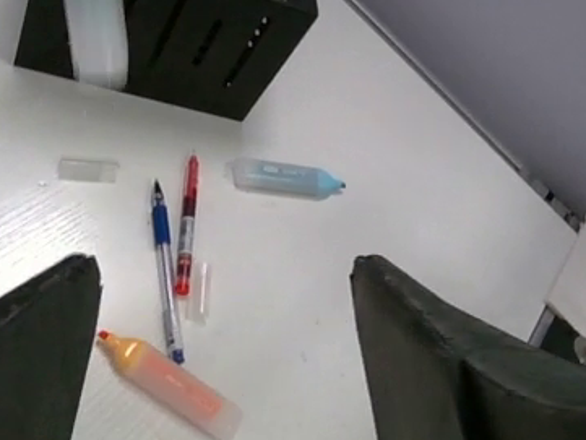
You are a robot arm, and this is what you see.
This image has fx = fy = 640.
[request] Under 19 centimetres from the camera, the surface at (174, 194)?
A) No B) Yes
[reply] A)
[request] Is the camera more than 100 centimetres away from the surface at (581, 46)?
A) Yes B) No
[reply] B)
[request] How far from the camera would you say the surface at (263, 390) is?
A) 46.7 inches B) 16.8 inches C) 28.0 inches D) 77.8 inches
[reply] B)
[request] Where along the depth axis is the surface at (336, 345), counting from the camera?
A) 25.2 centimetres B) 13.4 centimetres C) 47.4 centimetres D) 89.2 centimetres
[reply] C)
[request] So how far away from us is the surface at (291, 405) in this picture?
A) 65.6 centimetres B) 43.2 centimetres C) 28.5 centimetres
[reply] B)
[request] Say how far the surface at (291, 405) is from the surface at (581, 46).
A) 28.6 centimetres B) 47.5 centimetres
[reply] B)
